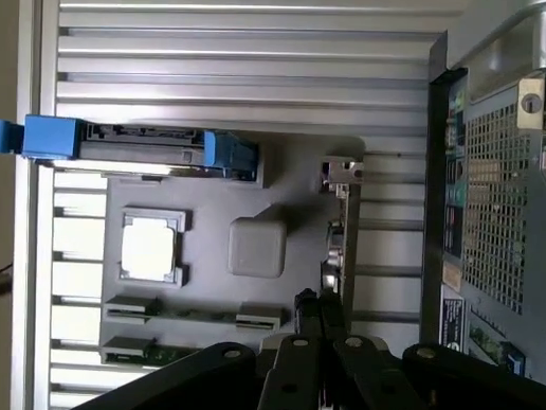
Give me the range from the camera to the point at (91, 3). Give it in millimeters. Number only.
366
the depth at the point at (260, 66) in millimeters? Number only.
355
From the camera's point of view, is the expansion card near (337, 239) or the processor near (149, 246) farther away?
processor
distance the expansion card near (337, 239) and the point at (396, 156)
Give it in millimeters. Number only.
113
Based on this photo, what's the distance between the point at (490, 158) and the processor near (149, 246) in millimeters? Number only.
262
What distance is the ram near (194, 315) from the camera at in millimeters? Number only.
351
